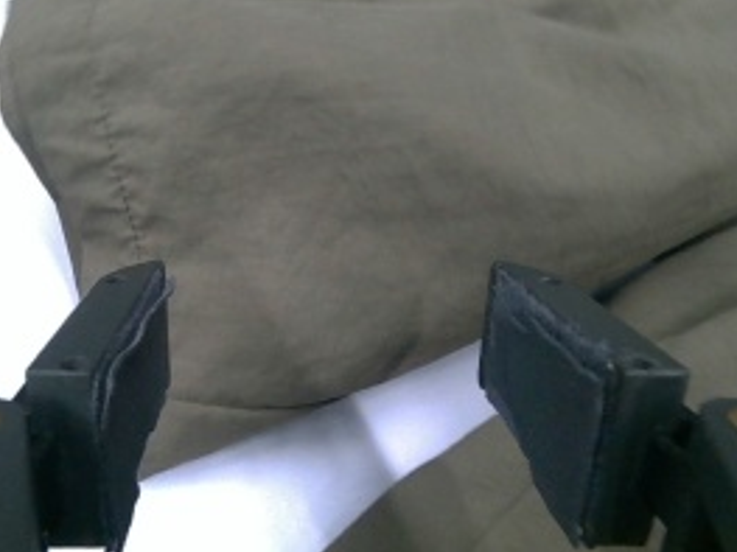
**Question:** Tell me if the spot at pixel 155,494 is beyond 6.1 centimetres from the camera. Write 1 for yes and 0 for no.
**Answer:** 1

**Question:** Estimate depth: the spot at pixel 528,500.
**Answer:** 15.2 centimetres.

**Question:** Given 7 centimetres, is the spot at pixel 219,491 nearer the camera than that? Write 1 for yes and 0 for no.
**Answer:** 0

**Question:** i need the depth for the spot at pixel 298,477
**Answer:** 15.4 centimetres.

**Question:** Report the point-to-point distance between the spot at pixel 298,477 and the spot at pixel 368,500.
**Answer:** 1.8 centimetres.

